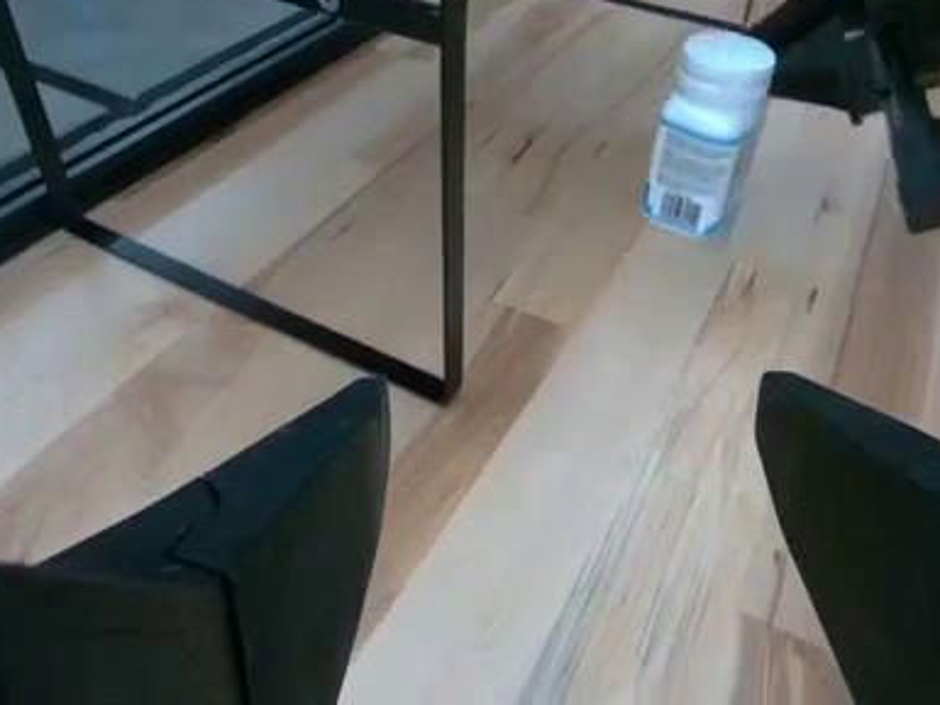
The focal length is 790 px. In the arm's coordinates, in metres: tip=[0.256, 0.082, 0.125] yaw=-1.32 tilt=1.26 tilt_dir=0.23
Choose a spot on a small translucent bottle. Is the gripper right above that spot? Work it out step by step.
Small translucent bottle: pixel (714, 110)
Going straight down, the gripper lands: below the picture
Offset right in the picture ~ 0.082 m
Offset up in the picture ~ 0.226 m
Picture right, in the arm's axes = (cos(yaw), sin(yaw)) = (cos(-1.32), sin(-1.32)) = (0.248, -0.969)
Picture up, in the arm's axes = (-sin(yaw), cos(yaw)) = (0.969, 0.248)
Move = offset right * picture right + offset up * picture up = 0.082 * (0.248, -0.969) + 0.226 * (0.969, 0.248) = (0.239, -0.023) m
Goal = tip + move = (0.256, 0.082) + (0.239, -0.023) = (0.495, 0.059) m
Length of the move = sqrt(0.239**2 + (-0.023)**2) = 0.240 m
Lined up (within 0.02 m)? 0.240 >= 0.02, so no
